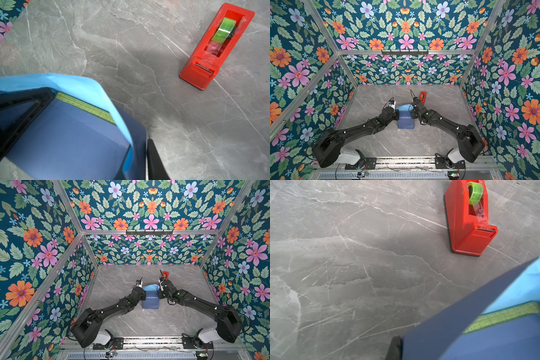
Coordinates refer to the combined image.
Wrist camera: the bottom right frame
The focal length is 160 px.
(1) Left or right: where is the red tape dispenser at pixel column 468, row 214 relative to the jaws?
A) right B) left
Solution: A) right
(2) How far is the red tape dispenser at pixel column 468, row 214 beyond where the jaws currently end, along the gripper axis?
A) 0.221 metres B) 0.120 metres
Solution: A) 0.221 metres
